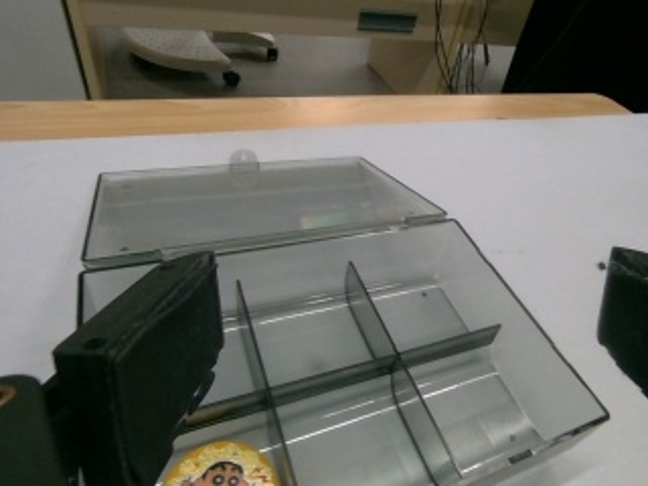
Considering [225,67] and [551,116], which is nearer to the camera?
[551,116]

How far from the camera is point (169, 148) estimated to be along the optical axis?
33.3cm

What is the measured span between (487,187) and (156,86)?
1.595 m

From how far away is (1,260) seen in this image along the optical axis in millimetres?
241

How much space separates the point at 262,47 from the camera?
1.984 meters

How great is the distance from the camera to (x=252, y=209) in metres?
0.290

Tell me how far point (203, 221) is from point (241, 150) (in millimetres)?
71

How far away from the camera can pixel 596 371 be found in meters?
0.231

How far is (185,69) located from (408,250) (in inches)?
65.01

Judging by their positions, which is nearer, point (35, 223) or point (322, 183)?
point (35, 223)

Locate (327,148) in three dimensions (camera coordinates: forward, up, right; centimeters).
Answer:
(36.0, 7.7, 0.3)

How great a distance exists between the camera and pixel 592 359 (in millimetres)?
237

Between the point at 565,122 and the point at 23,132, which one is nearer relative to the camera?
the point at 23,132

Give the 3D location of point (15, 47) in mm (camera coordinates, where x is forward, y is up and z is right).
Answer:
(1192, 498, -782)

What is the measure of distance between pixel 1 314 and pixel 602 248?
372 mm

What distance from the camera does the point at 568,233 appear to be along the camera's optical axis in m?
0.320

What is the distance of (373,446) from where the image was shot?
0.617ft

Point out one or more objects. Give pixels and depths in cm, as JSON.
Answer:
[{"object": "box", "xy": [501, 335], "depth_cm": 21.3}]
